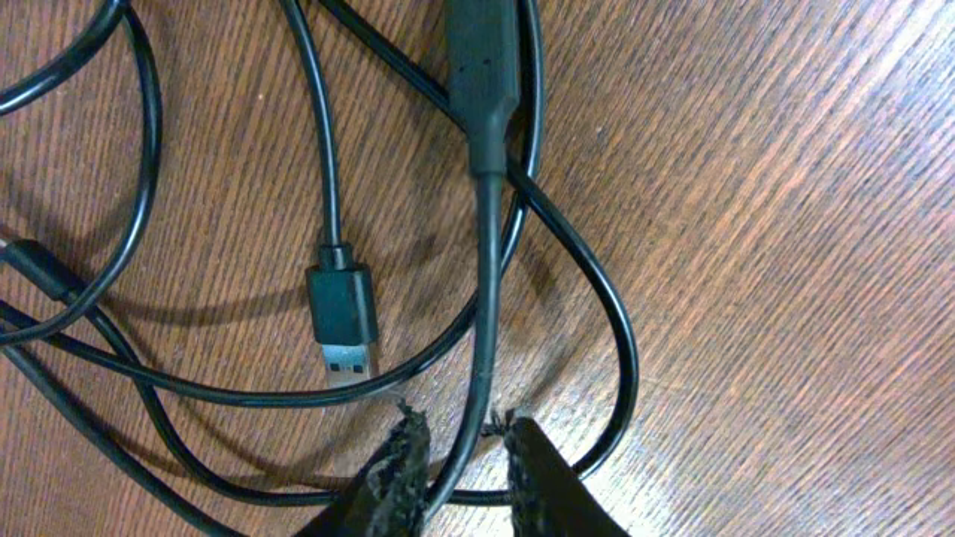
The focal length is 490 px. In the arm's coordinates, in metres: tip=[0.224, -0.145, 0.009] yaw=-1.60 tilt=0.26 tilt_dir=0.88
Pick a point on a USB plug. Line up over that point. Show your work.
USB plug: at (342, 312)
Going straight down, the gripper lands at: (490, 392)
Error right in the picture ~ -0.031 m
Error up in the picture ~ 0.021 m
Picture right, in the arm's axes = (cos(yaw), sin(yaw)) = (cos(-1.60), sin(-1.60)) = (-0.029, -1.000)
Picture up, in the arm's axes = (-sin(yaw), cos(yaw)) = (1.000, -0.029)
Move = error right * picture right + error up * picture up = -0.031 * (-0.029, -1.000) + 0.021 * (1.000, -0.029) = (0.022, 0.030) m
Goal = tip + move = (0.224, -0.145) + (0.022, 0.030) = (0.246, -0.115) m
Distance to move = sqrt(0.022**2 + 0.030**2) = 0.037 m
Lined up before moving (within 0.02 m)? 0.037 >= 0.02, so no
